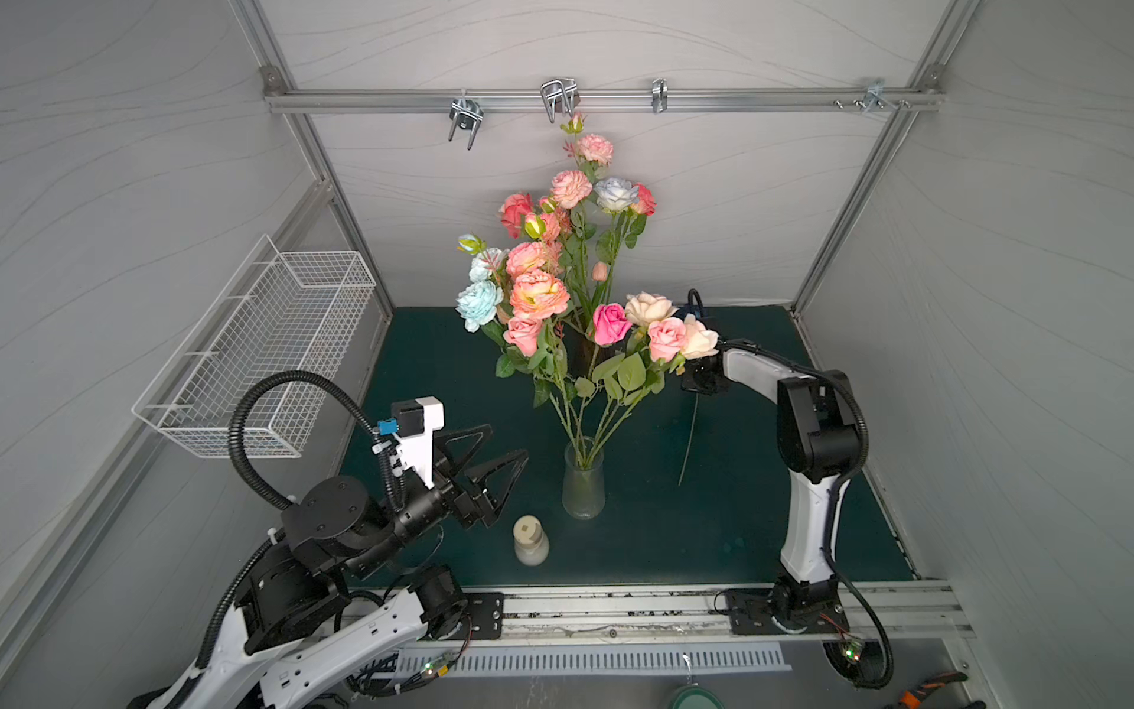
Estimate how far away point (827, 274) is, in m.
1.164
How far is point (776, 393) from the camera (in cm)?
59.7
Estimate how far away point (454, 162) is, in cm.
94.1
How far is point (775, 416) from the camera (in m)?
0.611
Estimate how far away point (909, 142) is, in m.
0.886
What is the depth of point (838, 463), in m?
0.578
